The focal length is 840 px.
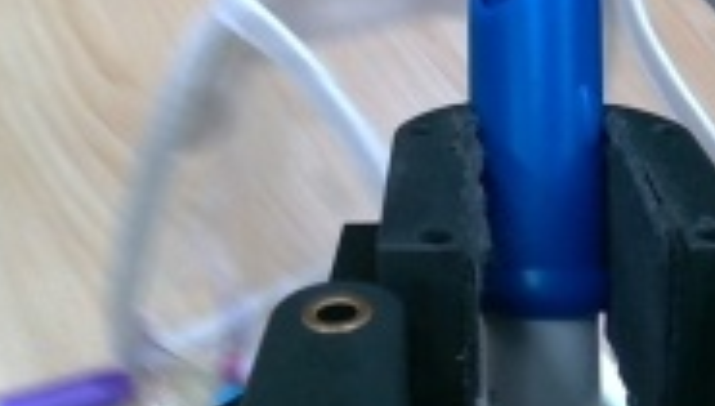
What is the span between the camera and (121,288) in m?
0.283

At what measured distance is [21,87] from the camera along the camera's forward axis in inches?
17.20

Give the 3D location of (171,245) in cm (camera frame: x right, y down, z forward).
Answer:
(-8.2, 1.8, 39.5)

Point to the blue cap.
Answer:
(539, 117)

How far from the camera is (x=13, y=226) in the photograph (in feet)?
1.302

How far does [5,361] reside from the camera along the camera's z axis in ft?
1.197

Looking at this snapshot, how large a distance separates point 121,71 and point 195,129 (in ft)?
0.752

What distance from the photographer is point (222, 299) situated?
15.04 inches

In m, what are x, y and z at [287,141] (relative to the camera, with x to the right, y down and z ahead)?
(-0.034, -0.032, 0.430)

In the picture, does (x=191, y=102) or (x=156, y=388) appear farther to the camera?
(x=156, y=388)

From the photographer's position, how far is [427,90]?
17.76 inches

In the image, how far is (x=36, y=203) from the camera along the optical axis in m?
0.404

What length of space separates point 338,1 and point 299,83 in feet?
0.334

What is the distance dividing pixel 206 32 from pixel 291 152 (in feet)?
0.718

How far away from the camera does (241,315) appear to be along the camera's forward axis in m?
0.374

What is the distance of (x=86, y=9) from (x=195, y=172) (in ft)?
0.405
